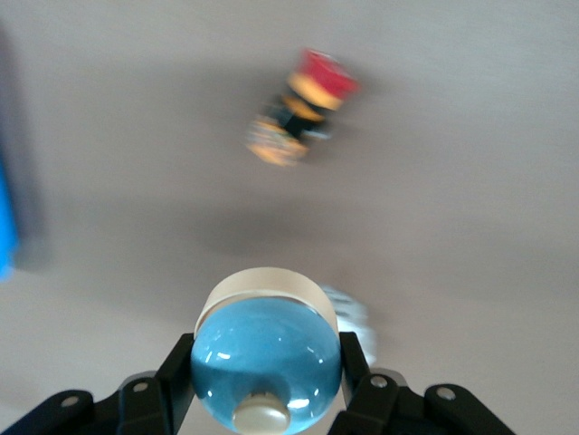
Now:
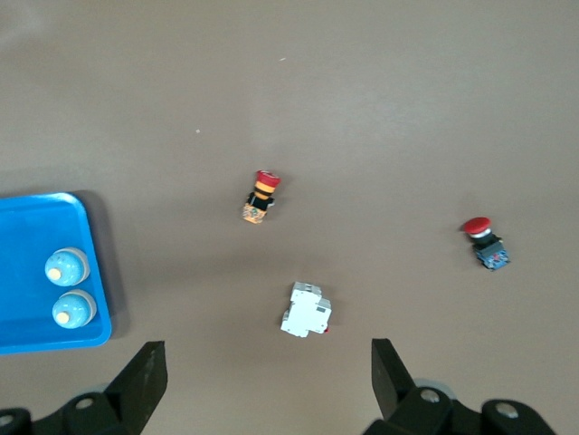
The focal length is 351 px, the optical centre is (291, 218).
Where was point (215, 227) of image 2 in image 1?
[201, 147]
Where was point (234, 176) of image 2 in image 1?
[257, 51]
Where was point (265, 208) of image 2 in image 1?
[303, 139]
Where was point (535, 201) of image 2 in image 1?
out of view
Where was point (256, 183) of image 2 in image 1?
[298, 78]
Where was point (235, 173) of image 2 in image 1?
[260, 45]
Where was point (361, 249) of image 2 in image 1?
[461, 265]
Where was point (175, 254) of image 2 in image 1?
[124, 174]
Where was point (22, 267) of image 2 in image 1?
out of view
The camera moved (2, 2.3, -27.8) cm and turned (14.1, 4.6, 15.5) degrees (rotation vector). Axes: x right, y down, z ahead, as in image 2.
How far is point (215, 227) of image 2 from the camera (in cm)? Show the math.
Same point in image 1: (201, 147)
Lens distortion: small
Corrected for the turn = (201, 147) rotated by (-14.1, -4.6, -15.5) degrees = (167, 263)
Shift in x = 167 - 215 = -48 px
Pixels from centre = 167 - 291 = -124 px
Depth = (focal length * move right - pixels from centre * move ahead) / shift = (351 * 2 - (-124) * (-27.8)) / (-48) = (702 - 3447.2) / (-48) = -2745.2 / (-48) = 57.2 cm
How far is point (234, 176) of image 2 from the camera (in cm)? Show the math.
Same point in image 1: (257, 51)
Lens distortion: small
Corrected for the turn = (257, 51) rotated by (-14.1, -4.6, -15.5) degrees = (202, 162)
Shift in x = 202 - 234 = -32 px
Pixels from centre = 202 - 291 = -89 px
Depth = (focal length * move right - pixels from centre * move ahead) / shift = (351 * 2 - (-89) * (-27.8)) / (-32) = (702 - 2474.2) / (-32) = -1772.2 / (-32) = 55.4 cm
